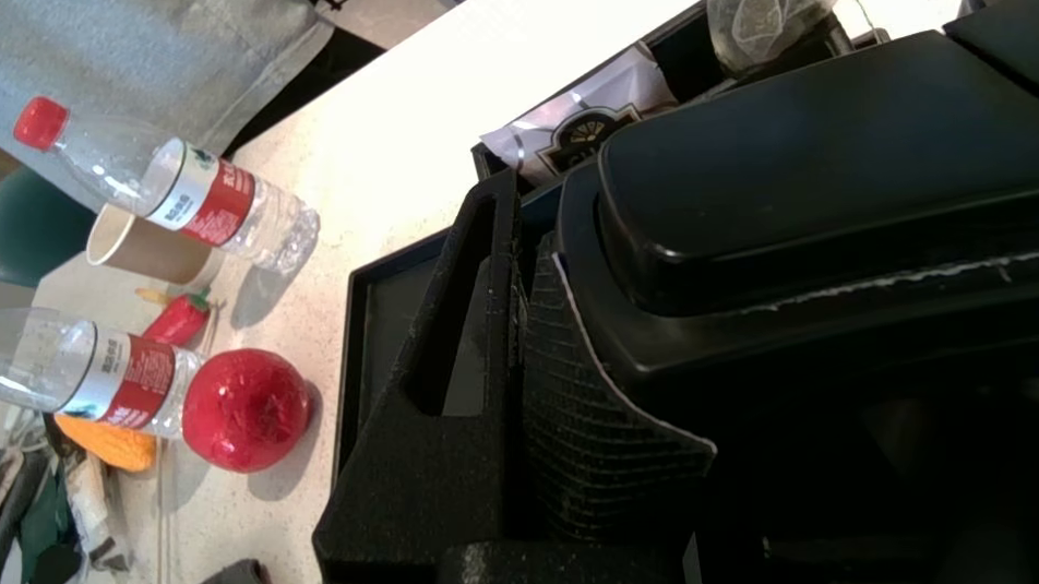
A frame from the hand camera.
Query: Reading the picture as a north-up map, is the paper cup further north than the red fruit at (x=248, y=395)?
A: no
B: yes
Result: B
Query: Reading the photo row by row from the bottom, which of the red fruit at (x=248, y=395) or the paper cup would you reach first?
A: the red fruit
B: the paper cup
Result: A
